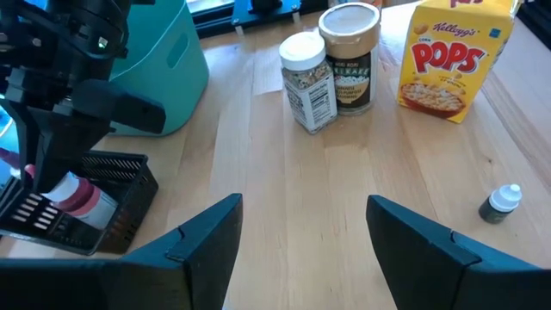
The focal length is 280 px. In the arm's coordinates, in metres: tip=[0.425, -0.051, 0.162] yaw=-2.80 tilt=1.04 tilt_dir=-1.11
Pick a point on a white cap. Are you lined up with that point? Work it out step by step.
White cap: at (303, 46)
Going straight down, the gripper lands at: (332, 300)
Offset right in the picture ~ 0.005 m (measured parallel to the ground, though from here the point appears left of the landing spot)
Offset up in the picture ~ 0.199 m
Picture right, in the arm's axes = (cos(yaw), sin(yaw)) = (cos(-2.80), sin(-2.80)) = (-0.942, -0.335)
Picture up, in the arm's axes = (-sin(yaw), cos(yaw)) = (0.335, -0.942)
Move = offset right * picture right + offset up * picture up = 0.005 * (-0.942, -0.335) + 0.199 * (0.335, -0.942) = (0.062, -0.189) m
New position = tip + move = (0.425, -0.051) + (0.062, -0.189) = (0.487, -0.240) m
Distance to move = sqrt(0.062**2 + (-0.189)**2) = 0.199 m
Lined up (within 0.02 m)? 0.199 >= 0.02, so no
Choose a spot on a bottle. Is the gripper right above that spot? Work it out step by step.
Bottle: at (500, 205)
Going straight down, the gripper lands at: (332, 300)
Offset right in the picture ~ 0.141 m
Offset up in the picture ~ 0.054 m
Picture right, in the arm's axes = (cos(yaw), sin(yaw)) = (cos(-2.80), sin(-2.80)) = (-0.942, -0.335)
Picture up, in the arm's axes = (-sin(yaw), cos(yaw)) = (0.335, -0.942)
Move = offset right * picture right + offset up * picture up = 0.141 * (-0.942, -0.335) + 0.054 * (0.335, -0.942) = (-0.115, -0.098) m
New position = tip + move = (0.425, -0.051) + (-0.115, -0.098) = (0.310, -0.149) m
Distance to move = sqrt((-0.115)**2 + (-0.098)**2) = 0.151 m
Lined up (within 0.02 m)? 0.151 >= 0.02, so no
